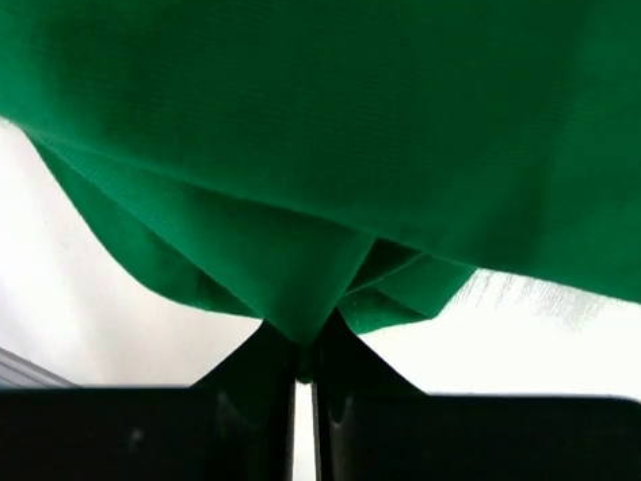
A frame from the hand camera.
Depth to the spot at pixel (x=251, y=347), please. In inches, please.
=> 4.0 inches
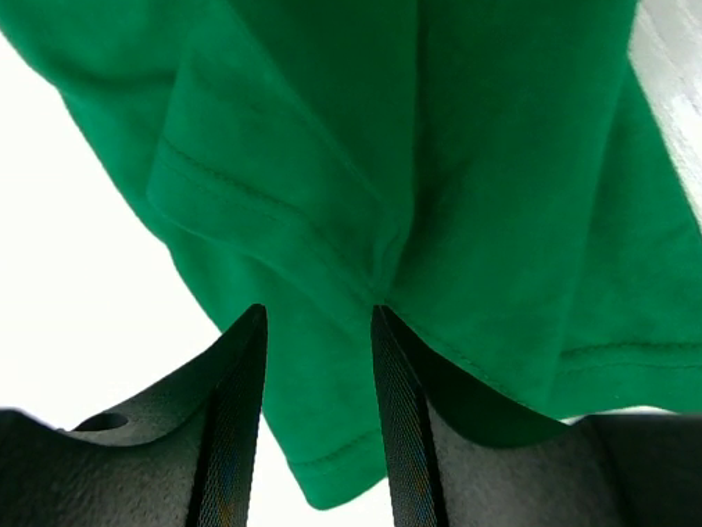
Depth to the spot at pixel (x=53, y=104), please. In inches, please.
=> 7.1 inches
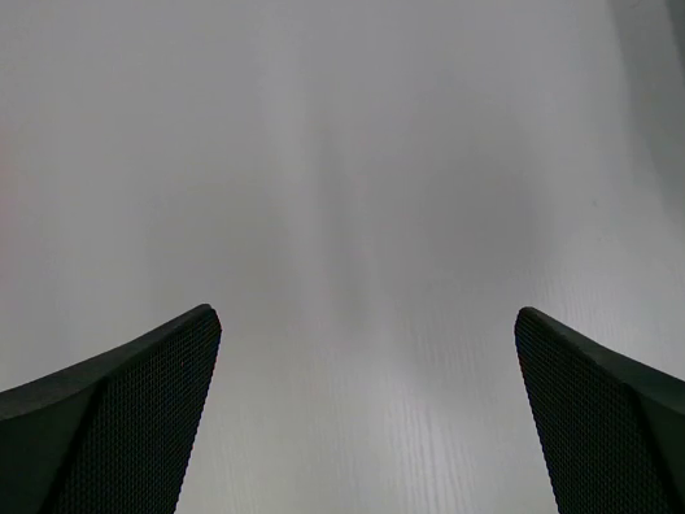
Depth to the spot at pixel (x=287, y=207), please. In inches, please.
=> 16.5 inches
